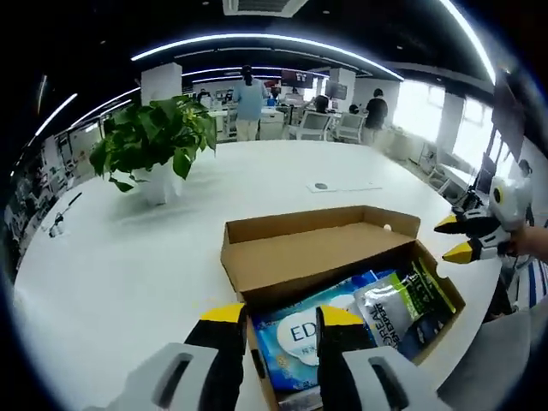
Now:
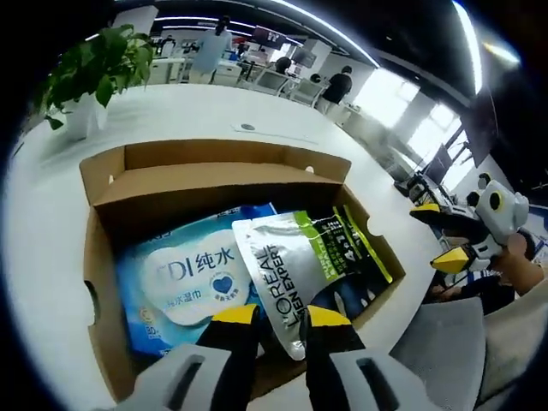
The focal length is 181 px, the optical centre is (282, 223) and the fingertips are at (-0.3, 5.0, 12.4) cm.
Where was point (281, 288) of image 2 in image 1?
[385, 330]
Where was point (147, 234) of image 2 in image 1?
[280, 304]
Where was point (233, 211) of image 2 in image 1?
[347, 281]
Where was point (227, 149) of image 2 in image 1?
[318, 219]
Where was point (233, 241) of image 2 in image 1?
[350, 303]
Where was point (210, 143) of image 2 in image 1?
[303, 215]
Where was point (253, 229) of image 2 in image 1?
[365, 293]
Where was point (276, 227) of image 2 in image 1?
[379, 289]
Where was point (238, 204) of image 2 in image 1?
[349, 275]
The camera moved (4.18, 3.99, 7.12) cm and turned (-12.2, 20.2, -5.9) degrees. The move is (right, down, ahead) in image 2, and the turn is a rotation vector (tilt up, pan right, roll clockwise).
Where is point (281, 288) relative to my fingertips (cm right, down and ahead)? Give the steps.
Same point in image 1: (385, 330)
Lens distortion: too large to triangulate
Estimated depth ≈ 13.0 cm
Right of the camera ≈ -0.1 cm
Down from the camera ≈ 4.9 cm
From the fingertips = (right, down, depth) - fingertips = (-0.1, 4.9, 13.0) - (-0.3, 5.0, 12.4) = (0.2, -0.1, 0.6) cm
If I closed now, would that point be between the fingertips? maybe
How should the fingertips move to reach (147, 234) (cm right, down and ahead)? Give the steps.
Same point in image 1: (280, 304)
Lens distortion: too large to triangulate
Estimated depth ≈ 13.3 cm
Right of the camera ≈ -12.5 cm
Down from the camera ≈ 1.0 cm
From the fingertips = (right, down, depth) - fingertips = (-12.5, 1.0, 13.3) - (-0.3, 5.0, 12.4) = (-12.2, -4.0, 0.9) cm
If I closed now, would that point be between the fingertips? no
